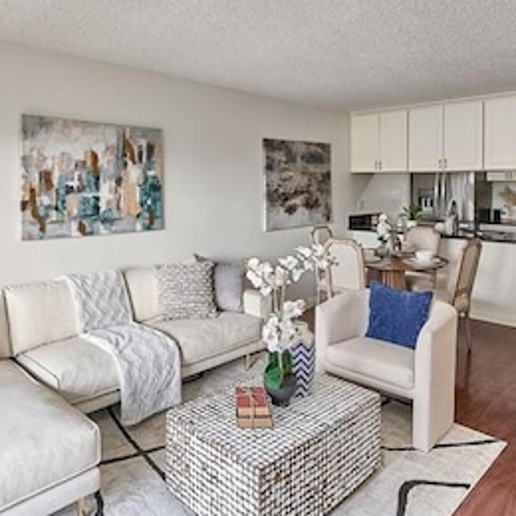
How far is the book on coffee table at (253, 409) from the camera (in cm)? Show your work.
Edges: (253, 386), (253, 428)
Actual size ≈ 18.4 cm
Size in the image = 428 − 386 = 42 px
Focal length ≈ 500 px
Distance = focal length × actual size / size in the image = 500 × 18.4 / 42 = 219.0 cm
